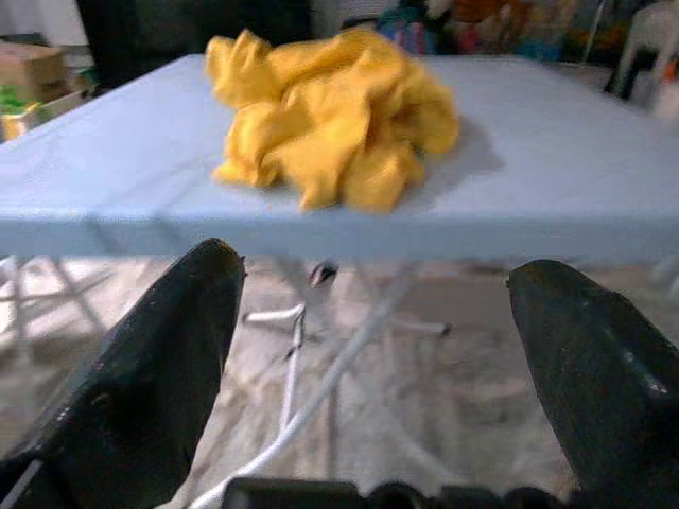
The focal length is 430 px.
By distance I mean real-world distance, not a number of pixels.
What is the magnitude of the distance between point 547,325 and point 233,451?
100.2 centimetres

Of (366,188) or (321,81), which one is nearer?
(366,188)

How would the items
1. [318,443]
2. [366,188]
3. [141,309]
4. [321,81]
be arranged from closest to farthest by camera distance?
1. [141,309]
2. [366,188]
3. [321,81]
4. [318,443]

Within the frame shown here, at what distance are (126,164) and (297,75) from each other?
19.0 cm

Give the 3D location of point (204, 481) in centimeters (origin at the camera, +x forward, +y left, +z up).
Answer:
(89.3, 27.8, -47.9)

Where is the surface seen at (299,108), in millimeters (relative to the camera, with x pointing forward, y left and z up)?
(354, 32, 117)

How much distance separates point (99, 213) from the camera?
340 mm

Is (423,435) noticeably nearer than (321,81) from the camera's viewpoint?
No

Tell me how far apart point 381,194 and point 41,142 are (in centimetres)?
43.0

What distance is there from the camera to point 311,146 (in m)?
0.33

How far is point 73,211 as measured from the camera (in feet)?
1.13

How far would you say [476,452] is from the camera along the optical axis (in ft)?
3.06

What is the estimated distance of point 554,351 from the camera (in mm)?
83

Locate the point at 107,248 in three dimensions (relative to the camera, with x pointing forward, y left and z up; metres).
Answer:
(0.341, 0.183, 0.002)

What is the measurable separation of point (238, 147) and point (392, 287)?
30.5cm

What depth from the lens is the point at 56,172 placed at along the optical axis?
41.8cm

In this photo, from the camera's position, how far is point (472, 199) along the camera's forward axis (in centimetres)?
34.7

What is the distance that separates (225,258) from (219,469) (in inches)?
38.32

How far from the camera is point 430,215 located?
325mm

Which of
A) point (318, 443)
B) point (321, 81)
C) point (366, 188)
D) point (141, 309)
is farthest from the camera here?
point (318, 443)

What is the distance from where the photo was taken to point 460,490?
54 millimetres

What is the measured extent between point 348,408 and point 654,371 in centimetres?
104.4
